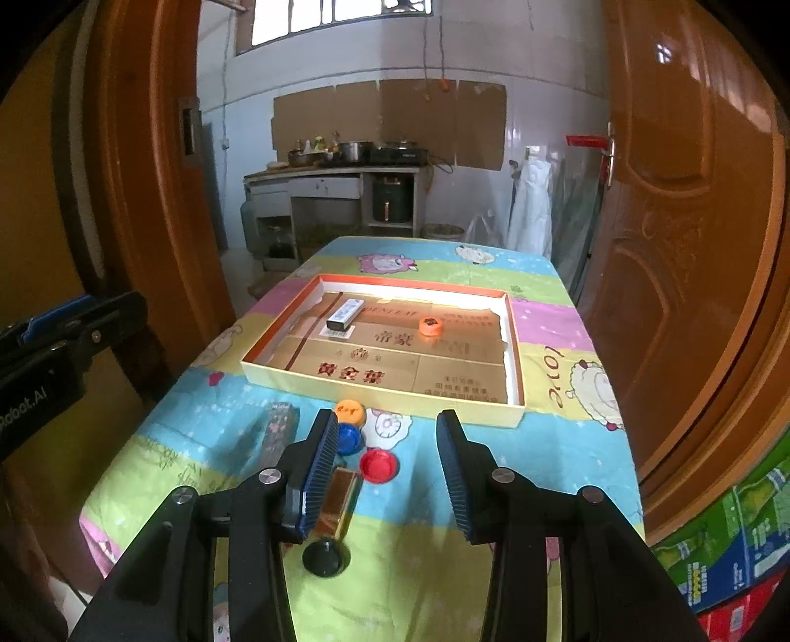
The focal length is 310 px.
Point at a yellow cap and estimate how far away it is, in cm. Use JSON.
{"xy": [350, 412], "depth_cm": 27.9}
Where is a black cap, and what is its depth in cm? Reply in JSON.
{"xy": [326, 557], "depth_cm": 16.9}
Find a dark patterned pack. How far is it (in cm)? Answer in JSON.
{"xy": [279, 429], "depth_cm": 25.5}
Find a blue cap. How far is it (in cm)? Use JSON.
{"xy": [351, 439], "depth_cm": 25.7}
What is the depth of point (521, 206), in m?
1.311
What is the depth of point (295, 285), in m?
0.522
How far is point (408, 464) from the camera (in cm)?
24.5
